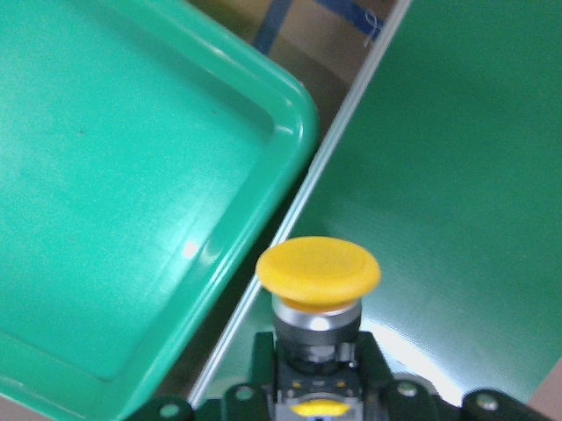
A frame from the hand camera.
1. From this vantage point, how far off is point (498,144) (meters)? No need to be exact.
0.17 m
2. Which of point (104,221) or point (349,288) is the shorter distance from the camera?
Point (349,288)
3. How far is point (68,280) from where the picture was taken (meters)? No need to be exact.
0.25 m
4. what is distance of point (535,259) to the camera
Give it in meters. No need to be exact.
0.18 m
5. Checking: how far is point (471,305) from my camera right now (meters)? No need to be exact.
0.19 m
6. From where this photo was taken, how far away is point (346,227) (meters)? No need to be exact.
0.18 m
